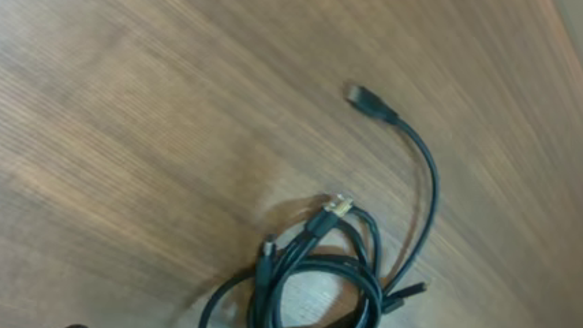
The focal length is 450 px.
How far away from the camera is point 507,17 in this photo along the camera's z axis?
1.297 ft

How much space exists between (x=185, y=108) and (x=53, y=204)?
0.089 metres

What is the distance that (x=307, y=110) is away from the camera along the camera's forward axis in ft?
1.015

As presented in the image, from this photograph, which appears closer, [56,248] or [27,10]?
[27,10]

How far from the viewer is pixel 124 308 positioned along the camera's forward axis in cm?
26.8

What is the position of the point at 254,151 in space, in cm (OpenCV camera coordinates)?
(-2.4, -0.8, 29.5)

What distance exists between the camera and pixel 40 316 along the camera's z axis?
245mm

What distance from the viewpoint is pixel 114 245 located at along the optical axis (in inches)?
10.18

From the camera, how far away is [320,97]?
313 millimetres

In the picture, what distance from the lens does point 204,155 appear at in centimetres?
27.8

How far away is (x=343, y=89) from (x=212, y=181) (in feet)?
0.378

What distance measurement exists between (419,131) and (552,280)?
1.039 feet

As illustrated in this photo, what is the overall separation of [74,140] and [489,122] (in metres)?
0.346

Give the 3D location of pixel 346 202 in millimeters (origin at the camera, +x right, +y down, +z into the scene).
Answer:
(42, 31, 341)

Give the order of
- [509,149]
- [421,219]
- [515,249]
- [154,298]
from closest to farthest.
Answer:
[154,298], [421,219], [509,149], [515,249]

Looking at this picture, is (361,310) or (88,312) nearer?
(88,312)

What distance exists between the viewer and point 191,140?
0.893 feet
